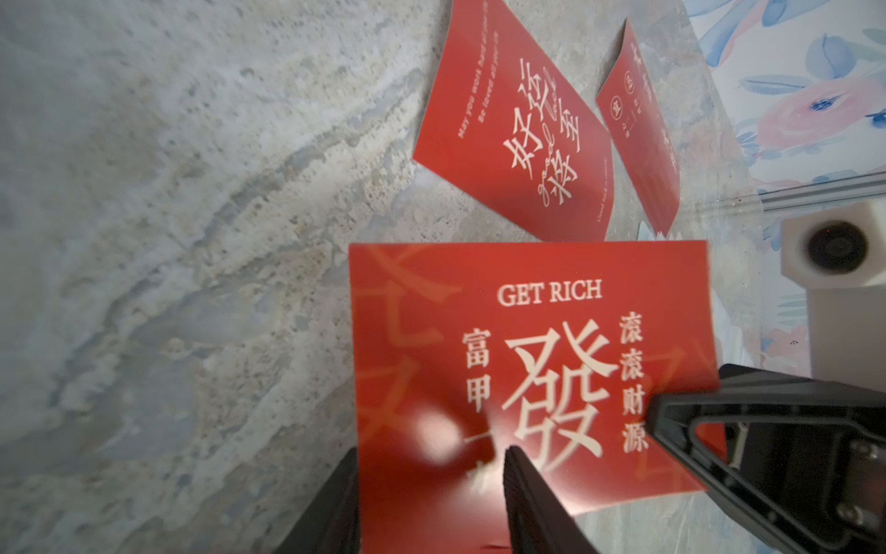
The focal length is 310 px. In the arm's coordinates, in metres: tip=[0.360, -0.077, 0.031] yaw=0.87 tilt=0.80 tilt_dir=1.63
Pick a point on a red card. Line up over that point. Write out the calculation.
Red card: pixel (625, 99)
Spot straight below the gripper: (436, 457)
Gap right in the picture ≈ 0.173 m
Gap up in the picture ≈ 0.176 m
Picture right, in the arm's axes = (cos(yaw), sin(yaw)) = (cos(0.87), sin(0.87)) = (0.645, 0.764)
Picture up, in the arm's axes = (-sin(yaw), cos(yaw)) = (-0.764, 0.645)
Move = gap right × picture right + gap up × picture up = 0.173 × (0.645, 0.764) + 0.176 × (-0.764, 0.645) = (-0.023, 0.246) m
Goal = tip + move = (0.360, -0.077) + (-0.023, 0.246) = (0.337, 0.169) m
Distance to move = √((-0.023)² + 0.246²) = 0.247 m
Lined up before the move (within 0.02 m)? 0.247 ≥ 0.02, so no
